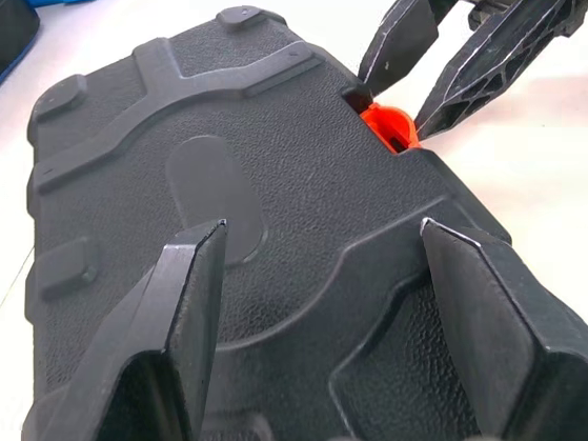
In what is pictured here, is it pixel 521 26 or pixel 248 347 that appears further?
pixel 521 26

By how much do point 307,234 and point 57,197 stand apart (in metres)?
0.106

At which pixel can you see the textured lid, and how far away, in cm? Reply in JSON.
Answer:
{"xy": [262, 169], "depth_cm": 14.6}

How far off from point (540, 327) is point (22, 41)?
47.8 centimetres

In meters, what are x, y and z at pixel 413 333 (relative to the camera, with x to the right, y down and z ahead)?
(0.030, 0.029, 0.106)

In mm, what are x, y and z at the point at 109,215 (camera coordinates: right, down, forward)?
(-68, -2, 152)

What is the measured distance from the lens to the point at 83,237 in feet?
0.486

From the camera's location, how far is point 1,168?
0.274 m

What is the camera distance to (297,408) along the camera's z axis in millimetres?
96

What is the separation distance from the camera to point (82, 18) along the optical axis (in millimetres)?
399

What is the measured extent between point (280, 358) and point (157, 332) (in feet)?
0.153

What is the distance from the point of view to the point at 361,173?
134 millimetres

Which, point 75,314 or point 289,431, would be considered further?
point 75,314

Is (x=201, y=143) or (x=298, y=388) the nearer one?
(x=298, y=388)

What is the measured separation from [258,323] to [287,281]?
0.60 inches

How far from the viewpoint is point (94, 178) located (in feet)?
0.542

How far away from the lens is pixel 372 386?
9.6 centimetres

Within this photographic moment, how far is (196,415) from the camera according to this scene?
2.95 inches
